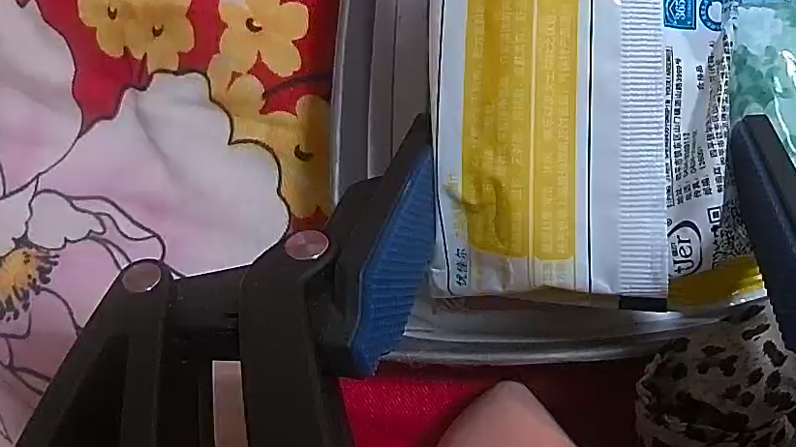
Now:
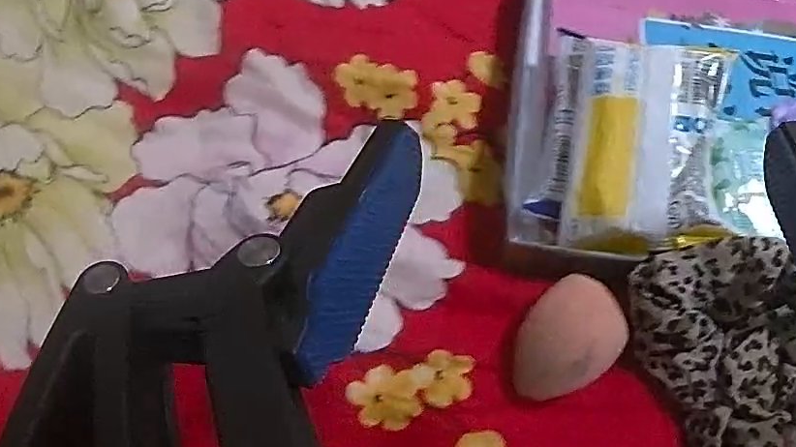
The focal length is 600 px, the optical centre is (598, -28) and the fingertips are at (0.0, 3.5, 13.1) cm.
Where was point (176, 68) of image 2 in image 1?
out of view
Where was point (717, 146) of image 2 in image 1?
[761, 64]
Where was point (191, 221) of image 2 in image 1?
out of view
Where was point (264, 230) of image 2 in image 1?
out of view
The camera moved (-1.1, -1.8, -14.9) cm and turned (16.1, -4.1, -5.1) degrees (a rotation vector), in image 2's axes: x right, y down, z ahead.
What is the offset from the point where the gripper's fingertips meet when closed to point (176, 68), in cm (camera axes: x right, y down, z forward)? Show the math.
In image 1: out of view, so can't triangulate
Depth by eye ≈ 24.4 cm
Right of the camera ≈ -21.2 cm
Down from the camera ≈ 4.8 cm
From the fingertips = (right, down, depth) − fingertips = (-21.2, 4.8, 24.4) − (0.0, 3.5, 13.1) = (-21.2, 1.3, 11.3) cm
Is that point where the fingertips would close? no
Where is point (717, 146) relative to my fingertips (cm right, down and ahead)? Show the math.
In image 1: (761, 64)
Lens distortion: small
Without the rotation = (761, 64) rotated by (-16.1, 4.1, 5.1) degrees = (808, 273)
Shift in y = 273 − 146 = 127 px
Pixels from centre = 273 − (-28) = 301 px
Depth = (focal length × move down − pixels from centre × move ahead) ÷ shift = (600 × (-1.8) − 301 × (-14.9)) ÷ 127 = (-1080 − (-4484.9)) ÷ 127 = 3404.9 ÷ 127 = 26.8 cm
Right of the camera ≈ 5.5 cm
Down from the camera ≈ 8.1 cm
From the fingertips = (right, down, depth) − fingertips = (5.5, 8.1, 26.8) − (0.0, 3.5, 13.1) = (5.5, 4.6, 13.7) cm
Is that point where the fingertips would close? no
